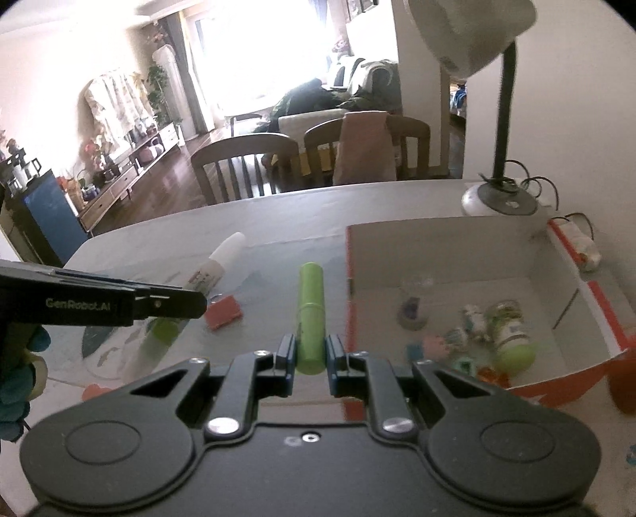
Please tell me the depth of point <159, 150> as seen from the camera. -> 318.1 cm
Point <213, 112> is how far from the camera? -> 393.5 cm
How far off is point <379, 199> from whoever took this picture? -> 53.8 cm
Estimate the distance between the camera and point <509, 321>. -> 25.9 cm
So which is further, point <142, 163> or point <392, 405>? -> point <142, 163>
From the camera, how far is point <494, 262>? -> 33.2 cm
How distant is point <159, 150> from point <392, 405>? -> 402.4 cm
